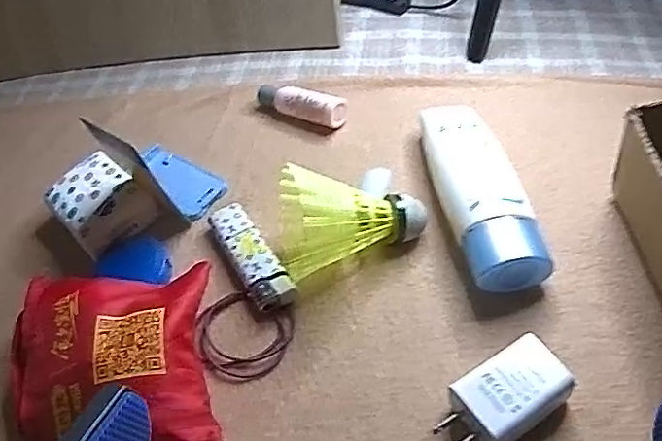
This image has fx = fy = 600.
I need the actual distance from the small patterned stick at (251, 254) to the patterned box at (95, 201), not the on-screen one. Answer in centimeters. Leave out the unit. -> 11.5
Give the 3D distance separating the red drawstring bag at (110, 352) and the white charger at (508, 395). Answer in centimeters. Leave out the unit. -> 18.2
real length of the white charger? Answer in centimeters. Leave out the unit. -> 5.2
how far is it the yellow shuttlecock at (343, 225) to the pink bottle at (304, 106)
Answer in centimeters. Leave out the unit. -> 14.0
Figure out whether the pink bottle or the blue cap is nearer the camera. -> blue cap
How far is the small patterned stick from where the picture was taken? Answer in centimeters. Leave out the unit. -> 33.0
